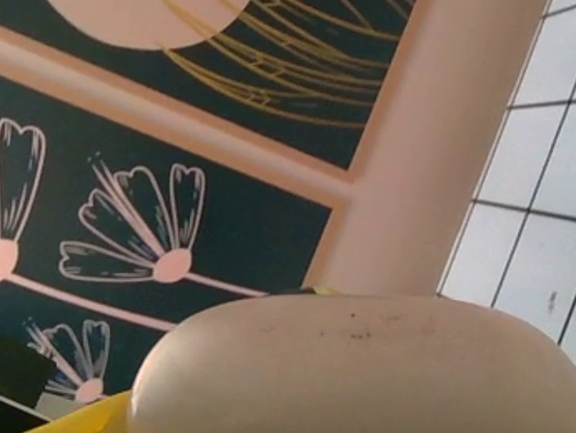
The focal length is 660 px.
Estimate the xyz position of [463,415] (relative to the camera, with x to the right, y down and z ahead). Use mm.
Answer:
(17, 20, 64)

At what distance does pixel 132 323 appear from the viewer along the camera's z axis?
26.78 inches

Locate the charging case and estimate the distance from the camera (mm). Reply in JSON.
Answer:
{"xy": [360, 420], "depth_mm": 65}

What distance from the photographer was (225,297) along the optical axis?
2.279 feet

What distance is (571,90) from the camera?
1.789 ft

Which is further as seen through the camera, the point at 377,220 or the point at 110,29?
the point at 377,220

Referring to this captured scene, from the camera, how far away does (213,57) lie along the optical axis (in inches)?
26.40

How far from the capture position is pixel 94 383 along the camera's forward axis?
67.8 cm

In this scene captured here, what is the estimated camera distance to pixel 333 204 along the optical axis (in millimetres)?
704

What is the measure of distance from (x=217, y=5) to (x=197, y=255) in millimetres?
255

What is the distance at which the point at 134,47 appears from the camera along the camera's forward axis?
65.7 cm

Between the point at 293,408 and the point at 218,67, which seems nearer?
the point at 293,408

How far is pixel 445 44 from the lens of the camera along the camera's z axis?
0.706 meters

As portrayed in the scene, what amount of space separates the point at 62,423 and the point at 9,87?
623mm

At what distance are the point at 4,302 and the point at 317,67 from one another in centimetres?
38.7

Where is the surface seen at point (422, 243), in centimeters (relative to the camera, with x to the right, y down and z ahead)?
(14.8, 3.0, 71.9)

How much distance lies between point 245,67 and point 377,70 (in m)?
0.141

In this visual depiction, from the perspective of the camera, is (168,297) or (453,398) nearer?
(453,398)
